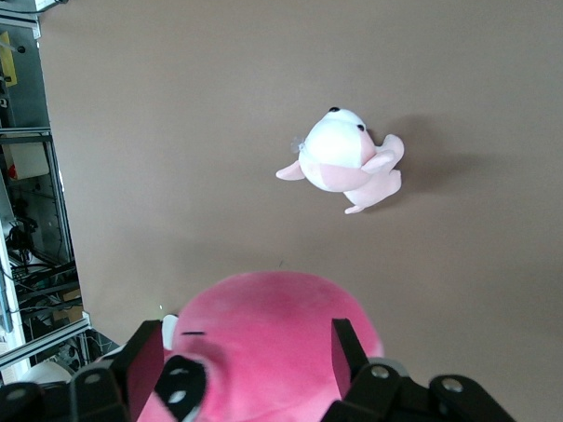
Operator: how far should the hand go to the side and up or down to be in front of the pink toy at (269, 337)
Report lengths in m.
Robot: right 0.010 and down 0.008
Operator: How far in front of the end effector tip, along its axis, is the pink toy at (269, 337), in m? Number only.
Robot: 0.009
